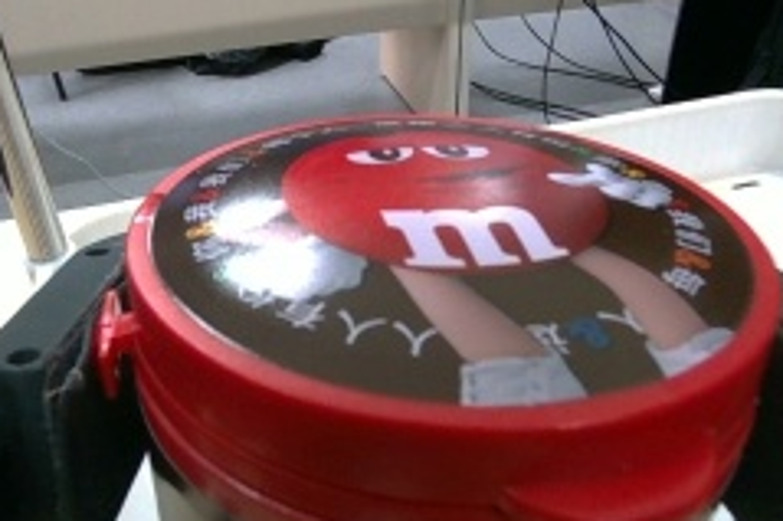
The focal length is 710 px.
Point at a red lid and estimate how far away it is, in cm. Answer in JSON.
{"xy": [460, 309], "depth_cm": 6.5}
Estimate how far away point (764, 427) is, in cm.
7.6
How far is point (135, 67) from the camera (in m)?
2.192
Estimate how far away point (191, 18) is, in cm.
151.6
